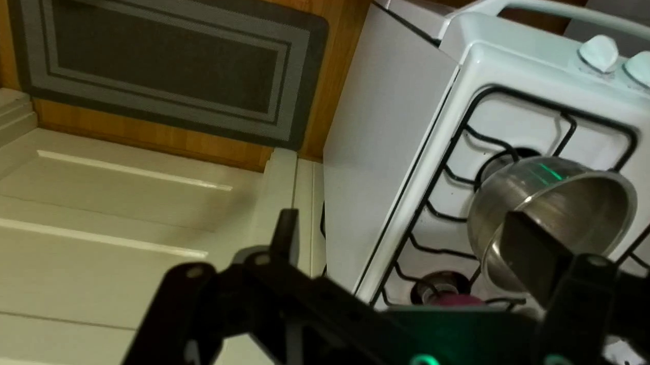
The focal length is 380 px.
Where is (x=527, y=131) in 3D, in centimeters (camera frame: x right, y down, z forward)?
(27.6, -7.0, 51.5)

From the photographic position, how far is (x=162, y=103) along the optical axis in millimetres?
1290

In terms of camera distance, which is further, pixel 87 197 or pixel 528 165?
pixel 87 197

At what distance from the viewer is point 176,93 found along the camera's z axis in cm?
127.3

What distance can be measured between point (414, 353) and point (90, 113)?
1.512 meters

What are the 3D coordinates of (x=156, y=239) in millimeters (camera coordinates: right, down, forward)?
(-454, 154, 1023)

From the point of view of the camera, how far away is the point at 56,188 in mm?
1081

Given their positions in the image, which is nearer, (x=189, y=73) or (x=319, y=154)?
(x=189, y=73)

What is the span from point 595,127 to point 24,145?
147.3cm

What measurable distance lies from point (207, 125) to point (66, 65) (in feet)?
1.542

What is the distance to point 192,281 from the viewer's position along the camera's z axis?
10.3 centimetres

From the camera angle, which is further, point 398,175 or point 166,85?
point 166,85

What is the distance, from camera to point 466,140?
1.726 feet

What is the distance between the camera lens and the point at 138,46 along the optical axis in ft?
3.936

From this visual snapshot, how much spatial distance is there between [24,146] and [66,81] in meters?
0.245

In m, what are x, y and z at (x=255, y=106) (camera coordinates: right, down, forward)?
(-0.236, -0.261, 1.293)

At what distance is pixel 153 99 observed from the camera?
1.284 metres

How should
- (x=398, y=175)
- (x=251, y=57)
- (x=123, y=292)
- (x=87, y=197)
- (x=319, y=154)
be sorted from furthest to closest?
(x=319, y=154), (x=251, y=57), (x=87, y=197), (x=123, y=292), (x=398, y=175)

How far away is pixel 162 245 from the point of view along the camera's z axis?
1.011 metres

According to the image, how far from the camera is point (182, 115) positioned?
1.312 meters

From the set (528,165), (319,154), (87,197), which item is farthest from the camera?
(319,154)

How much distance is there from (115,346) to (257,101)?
82.3 cm

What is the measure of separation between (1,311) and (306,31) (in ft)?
3.373
